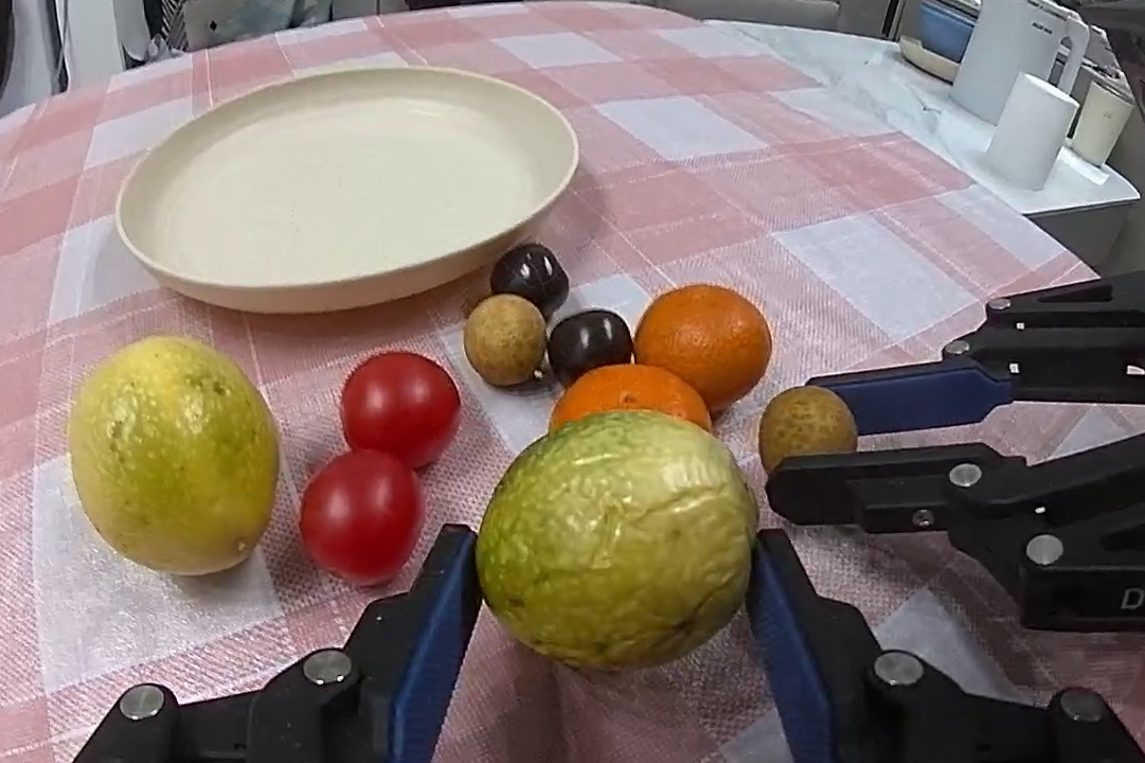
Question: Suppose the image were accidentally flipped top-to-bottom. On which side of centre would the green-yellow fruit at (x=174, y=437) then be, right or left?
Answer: left

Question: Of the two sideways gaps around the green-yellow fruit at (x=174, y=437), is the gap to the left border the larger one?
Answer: no

